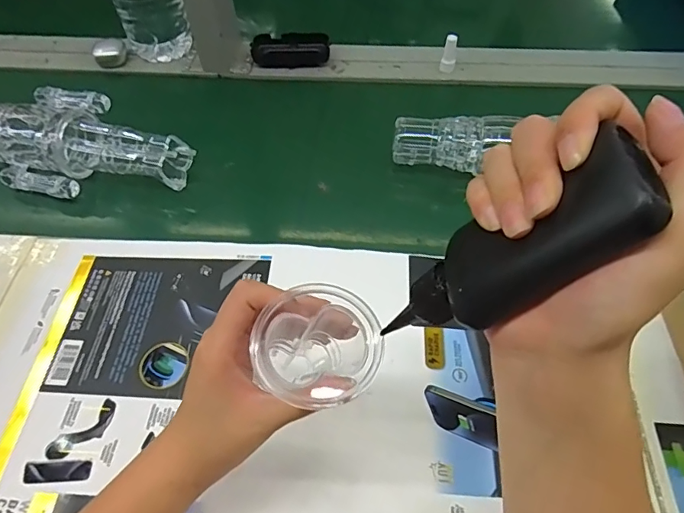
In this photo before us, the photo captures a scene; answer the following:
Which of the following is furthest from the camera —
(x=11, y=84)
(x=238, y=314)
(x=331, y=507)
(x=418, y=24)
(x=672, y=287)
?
(x=418, y=24)

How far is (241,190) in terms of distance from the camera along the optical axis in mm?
915

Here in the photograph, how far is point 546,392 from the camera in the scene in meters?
0.20

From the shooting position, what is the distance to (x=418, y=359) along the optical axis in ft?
1.40

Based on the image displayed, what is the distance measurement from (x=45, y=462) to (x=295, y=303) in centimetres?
27.2

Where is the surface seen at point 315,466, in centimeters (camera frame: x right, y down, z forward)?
(-2.1, 16.6, 37.9)

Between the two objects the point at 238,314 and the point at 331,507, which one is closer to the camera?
the point at 238,314

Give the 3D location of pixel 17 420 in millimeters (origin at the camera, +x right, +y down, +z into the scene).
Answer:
(-274, 138, 403)

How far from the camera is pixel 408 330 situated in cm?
44.0

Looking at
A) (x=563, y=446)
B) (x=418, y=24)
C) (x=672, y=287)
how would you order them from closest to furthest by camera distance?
(x=672, y=287), (x=563, y=446), (x=418, y=24)

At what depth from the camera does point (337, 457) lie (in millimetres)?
382

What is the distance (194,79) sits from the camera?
2.359 ft

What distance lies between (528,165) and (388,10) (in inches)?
34.46

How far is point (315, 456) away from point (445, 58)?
0.54 m

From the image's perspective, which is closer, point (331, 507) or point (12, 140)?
point (331, 507)

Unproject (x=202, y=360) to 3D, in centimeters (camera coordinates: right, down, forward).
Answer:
(-7.7, 5.7, 26.4)

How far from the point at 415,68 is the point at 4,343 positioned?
1.947ft

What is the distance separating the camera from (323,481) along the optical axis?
374 millimetres

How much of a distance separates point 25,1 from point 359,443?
1223 mm

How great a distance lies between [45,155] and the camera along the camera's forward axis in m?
0.54

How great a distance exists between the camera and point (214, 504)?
14.34 inches

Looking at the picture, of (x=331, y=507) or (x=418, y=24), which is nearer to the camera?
(x=331, y=507)

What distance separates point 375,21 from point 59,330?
0.80 metres
